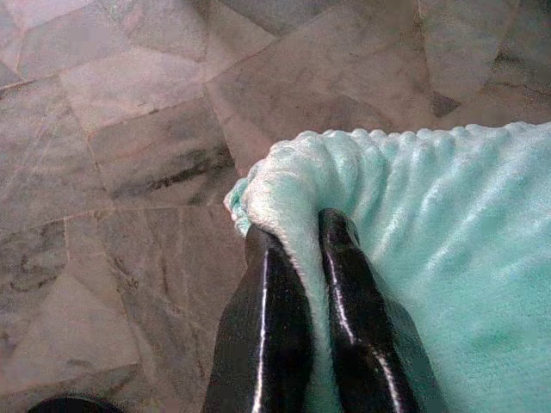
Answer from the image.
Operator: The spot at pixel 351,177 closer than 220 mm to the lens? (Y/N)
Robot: Y
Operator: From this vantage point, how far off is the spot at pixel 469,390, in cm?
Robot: 7.3 cm
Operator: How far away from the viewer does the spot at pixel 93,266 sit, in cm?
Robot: 68.7 cm
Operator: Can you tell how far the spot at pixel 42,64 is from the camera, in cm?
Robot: 76.8 cm
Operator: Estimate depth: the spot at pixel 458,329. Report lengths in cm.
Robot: 8.5 cm
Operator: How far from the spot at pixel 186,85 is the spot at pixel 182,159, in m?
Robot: 0.157 m
